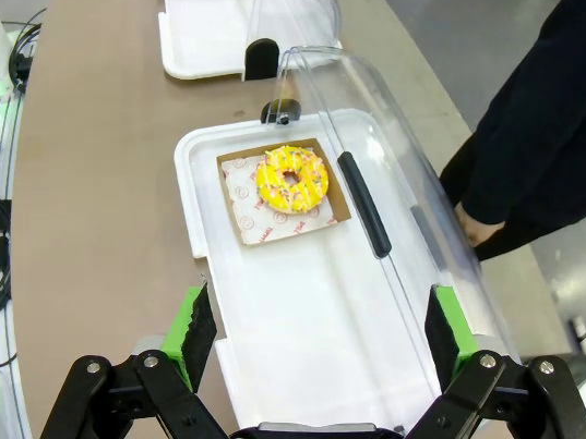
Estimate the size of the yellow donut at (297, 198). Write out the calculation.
Actual size ≈ 9.2 cm
Edge pixels: (255, 179), (327, 179)
Size in the image = 327 - 255 = 72 px
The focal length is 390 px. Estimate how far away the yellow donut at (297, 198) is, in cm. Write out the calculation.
Depth = focal length · actual size / size in the image = 390 · 9.2 / 72 = 49.8 cm
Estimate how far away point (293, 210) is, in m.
0.490
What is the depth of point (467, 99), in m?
2.093
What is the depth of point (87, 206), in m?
0.462
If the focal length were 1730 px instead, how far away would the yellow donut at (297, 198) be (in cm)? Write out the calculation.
Depth = focal length · actual size / size in the image = 1730 · 9.2 / 72 = 221.1 cm
